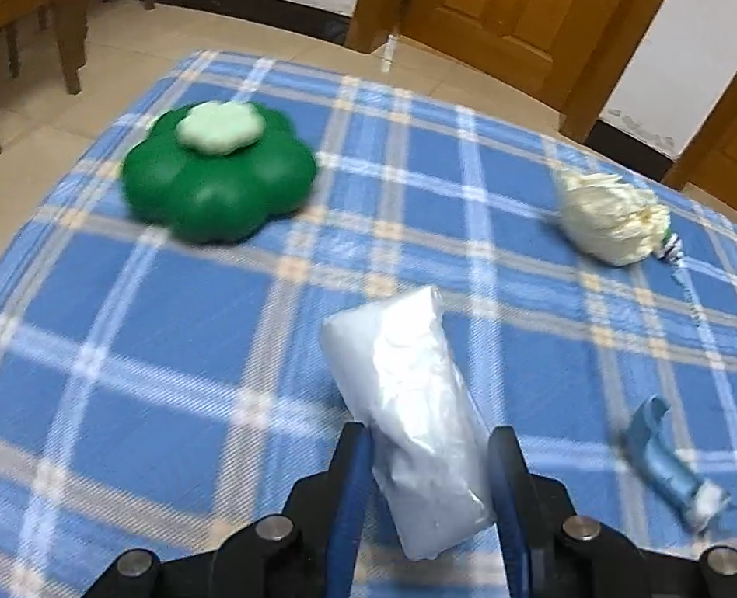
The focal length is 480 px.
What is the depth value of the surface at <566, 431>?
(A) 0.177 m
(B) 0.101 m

(A)

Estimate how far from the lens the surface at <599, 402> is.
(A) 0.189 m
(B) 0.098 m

(A)

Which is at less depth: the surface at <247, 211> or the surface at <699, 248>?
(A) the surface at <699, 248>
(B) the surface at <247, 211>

(B)

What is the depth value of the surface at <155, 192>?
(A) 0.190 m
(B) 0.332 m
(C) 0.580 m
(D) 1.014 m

(A)

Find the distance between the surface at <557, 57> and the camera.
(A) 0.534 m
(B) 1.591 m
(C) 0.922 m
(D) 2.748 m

(B)

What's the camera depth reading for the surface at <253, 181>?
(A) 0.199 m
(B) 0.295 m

(A)

